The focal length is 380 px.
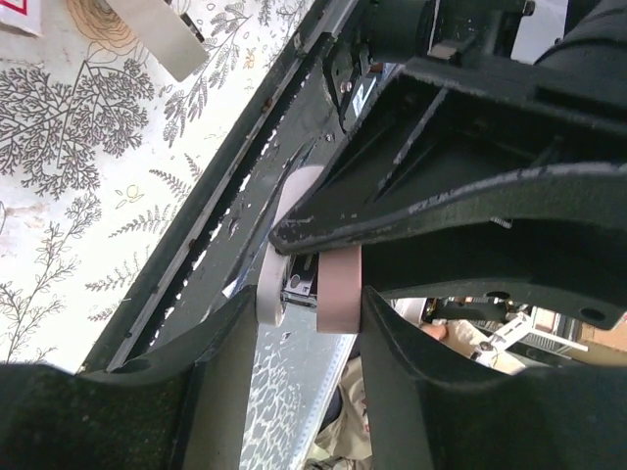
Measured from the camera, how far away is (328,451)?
1031 mm

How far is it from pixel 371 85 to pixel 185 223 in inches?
12.94

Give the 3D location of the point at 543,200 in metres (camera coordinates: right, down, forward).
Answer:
(0.062, -0.011, 0.103)

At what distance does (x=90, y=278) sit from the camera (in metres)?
0.20

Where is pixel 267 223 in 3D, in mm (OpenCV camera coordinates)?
(-44, -15, 352)

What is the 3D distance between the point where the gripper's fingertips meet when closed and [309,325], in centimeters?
38.2

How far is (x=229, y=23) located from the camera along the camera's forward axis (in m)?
0.24

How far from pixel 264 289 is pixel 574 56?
0.436ft

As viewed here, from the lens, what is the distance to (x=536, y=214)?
0.355 ft

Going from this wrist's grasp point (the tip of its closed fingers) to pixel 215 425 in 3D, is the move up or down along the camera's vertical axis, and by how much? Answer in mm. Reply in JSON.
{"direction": "down", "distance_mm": 23}

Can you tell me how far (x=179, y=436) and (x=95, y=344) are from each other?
0.660 feet

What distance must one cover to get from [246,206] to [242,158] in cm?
3.9

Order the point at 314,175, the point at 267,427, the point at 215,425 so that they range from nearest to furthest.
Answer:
the point at 215,425 → the point at 314,175 → the point at 267,427

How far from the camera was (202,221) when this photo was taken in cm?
28.0

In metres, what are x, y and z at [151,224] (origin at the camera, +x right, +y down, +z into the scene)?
(-0.100, -0.009, 0.230)

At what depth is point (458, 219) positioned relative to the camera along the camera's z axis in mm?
115

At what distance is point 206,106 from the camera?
0.24 m

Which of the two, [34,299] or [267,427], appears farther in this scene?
[267,427]

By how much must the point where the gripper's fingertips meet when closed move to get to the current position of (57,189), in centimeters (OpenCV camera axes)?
(-11.6, -4.2, 2.5)

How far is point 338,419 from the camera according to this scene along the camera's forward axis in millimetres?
1057

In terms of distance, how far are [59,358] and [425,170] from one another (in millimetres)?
205

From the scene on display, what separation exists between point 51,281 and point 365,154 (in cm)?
16.2

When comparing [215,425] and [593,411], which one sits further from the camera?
[215,425]

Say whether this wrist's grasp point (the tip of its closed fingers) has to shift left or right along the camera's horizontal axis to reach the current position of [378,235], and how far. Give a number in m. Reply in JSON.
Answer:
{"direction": "right", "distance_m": 0.024}

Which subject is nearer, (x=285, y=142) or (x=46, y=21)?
(x=46, y=21)

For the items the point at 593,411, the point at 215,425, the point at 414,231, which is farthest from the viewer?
the point at 414,231

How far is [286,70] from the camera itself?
32.9cm
